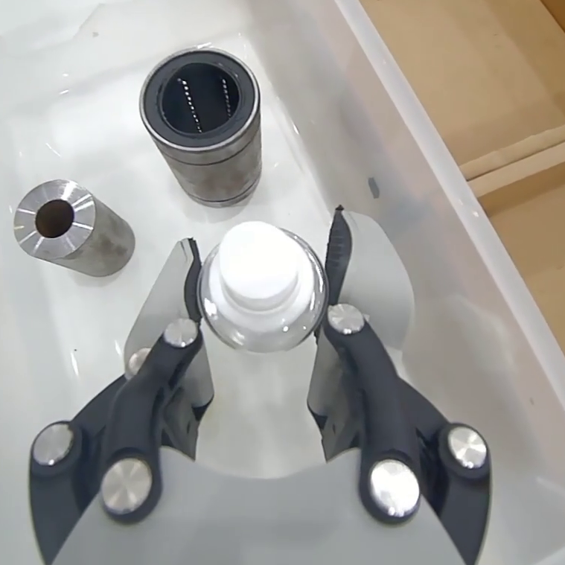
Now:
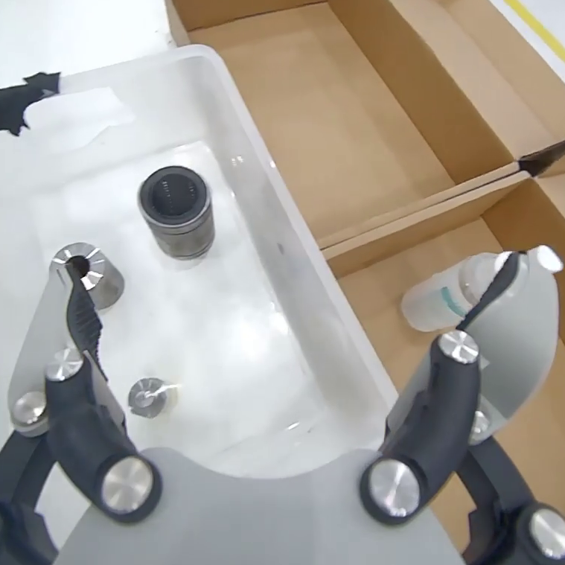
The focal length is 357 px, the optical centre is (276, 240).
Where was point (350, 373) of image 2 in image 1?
[507, 406]
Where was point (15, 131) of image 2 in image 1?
out of view
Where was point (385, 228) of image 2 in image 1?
[551, 157]
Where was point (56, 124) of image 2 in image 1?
[22, 1]
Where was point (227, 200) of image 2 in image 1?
[278, 117]
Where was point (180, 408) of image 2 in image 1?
[217, 420]
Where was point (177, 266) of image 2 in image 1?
[209, 216]
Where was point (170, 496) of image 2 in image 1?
on the gripper
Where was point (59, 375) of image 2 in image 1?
on the gripper
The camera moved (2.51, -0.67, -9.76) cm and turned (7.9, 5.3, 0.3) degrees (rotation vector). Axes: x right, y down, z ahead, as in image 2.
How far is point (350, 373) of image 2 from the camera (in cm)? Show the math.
In image 1: (507, 406)
Lens distortion: too large to triangulate
Estimated depth ~ 21.5 cm
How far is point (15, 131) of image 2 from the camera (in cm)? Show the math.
In image 1: out of view, so can't triangulate
Estimated depth ~ 25.8 cm
